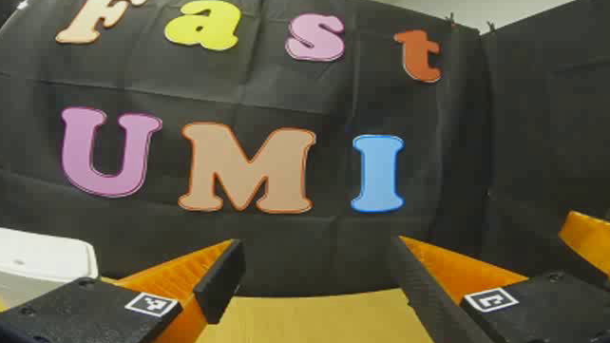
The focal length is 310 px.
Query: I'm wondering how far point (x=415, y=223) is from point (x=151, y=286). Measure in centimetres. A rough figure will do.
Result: 85 centimetres
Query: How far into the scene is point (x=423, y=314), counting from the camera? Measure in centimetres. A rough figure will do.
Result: 10 centimetres
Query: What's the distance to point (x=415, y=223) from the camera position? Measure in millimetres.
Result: 843 millimetres
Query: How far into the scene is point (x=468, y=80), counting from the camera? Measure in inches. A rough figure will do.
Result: 37 inches
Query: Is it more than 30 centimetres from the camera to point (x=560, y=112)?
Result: yes
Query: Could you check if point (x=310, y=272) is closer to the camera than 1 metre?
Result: yes
